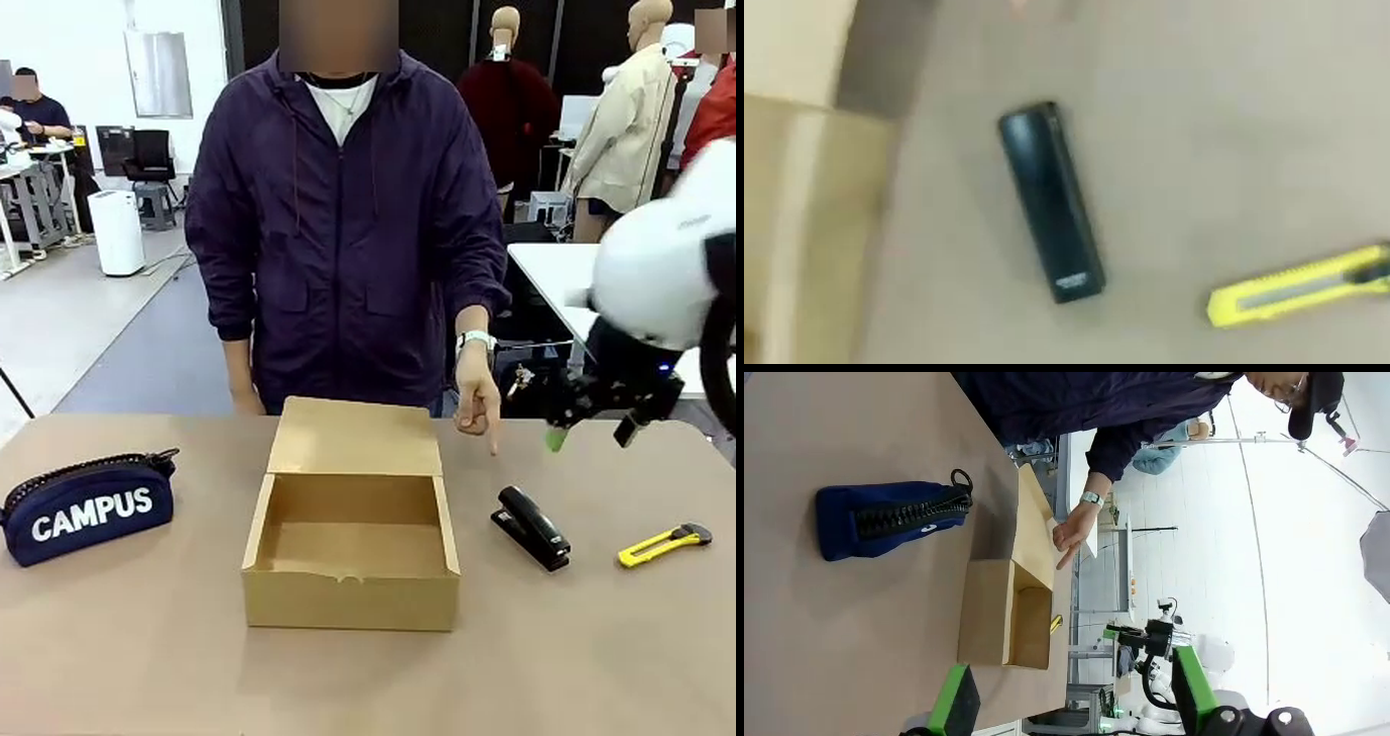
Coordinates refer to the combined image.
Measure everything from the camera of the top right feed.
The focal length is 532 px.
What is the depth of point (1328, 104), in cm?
29.6
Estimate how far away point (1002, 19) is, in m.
0.316
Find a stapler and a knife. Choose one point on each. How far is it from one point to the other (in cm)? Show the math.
Stapler: pixel (1053, 203), depth ≈ 28.3 cm
Knife: pixel (1311, 287), depth ≈ 31.0 cm
Difference in the image plane ≈ 17.1 cm
Depth difference = 31.0 − 28.3 = 2.7 cm
Straight-line distance = √(difference in the image plane² + depth difference²) = √(17.1² + 2.7²) = 17.3 cm
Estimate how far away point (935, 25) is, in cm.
32.2
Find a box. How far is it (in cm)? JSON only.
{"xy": [818, 248], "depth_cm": 28.1}
